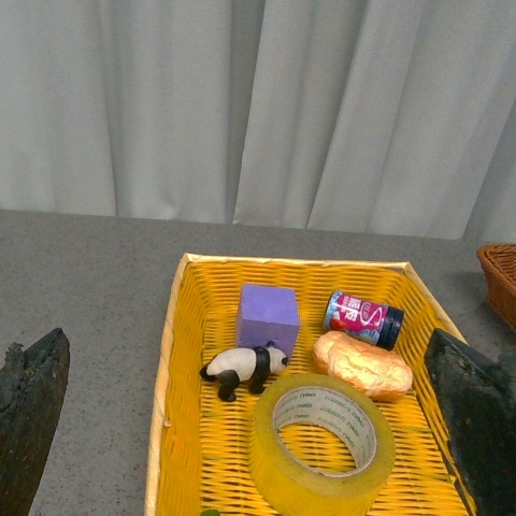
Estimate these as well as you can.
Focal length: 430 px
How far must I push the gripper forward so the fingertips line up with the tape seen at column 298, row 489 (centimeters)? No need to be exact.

Approx. 11cm.

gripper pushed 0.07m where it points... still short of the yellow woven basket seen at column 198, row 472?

Yes.

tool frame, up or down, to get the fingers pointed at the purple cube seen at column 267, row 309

It's down.

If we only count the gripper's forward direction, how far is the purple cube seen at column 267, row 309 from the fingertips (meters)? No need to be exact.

0.28m ahead.

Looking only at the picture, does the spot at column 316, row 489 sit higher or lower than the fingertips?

In the picture, the spot at column 316, row 489 appears lower than the fingertips.

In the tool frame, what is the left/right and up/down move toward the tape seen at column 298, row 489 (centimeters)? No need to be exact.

You'd move 6cm right and 23cm down.

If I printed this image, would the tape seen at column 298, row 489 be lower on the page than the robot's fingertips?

Yes.

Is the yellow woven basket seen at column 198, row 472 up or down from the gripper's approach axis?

Move the gripper down.

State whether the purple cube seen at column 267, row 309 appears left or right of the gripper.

Right, I think.

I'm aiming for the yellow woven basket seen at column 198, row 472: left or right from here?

Left, as far as I can tell.

